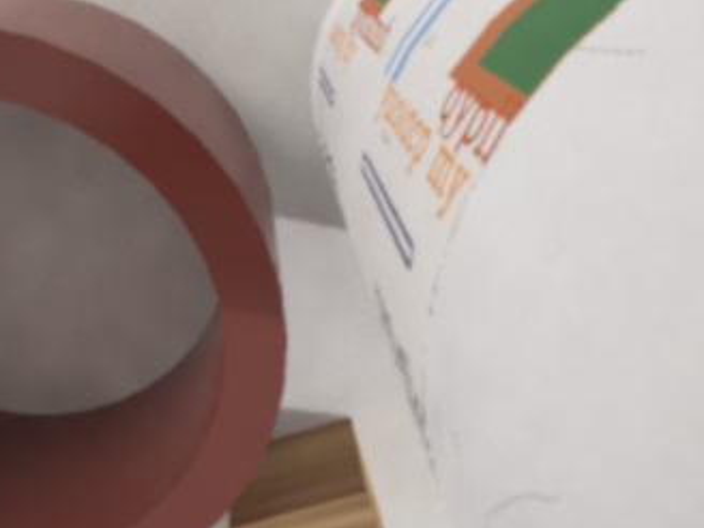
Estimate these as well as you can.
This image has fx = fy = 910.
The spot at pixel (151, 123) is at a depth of 11.9 cm.
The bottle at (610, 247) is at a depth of 4.3 cm.
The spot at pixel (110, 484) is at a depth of 15.8 cm.
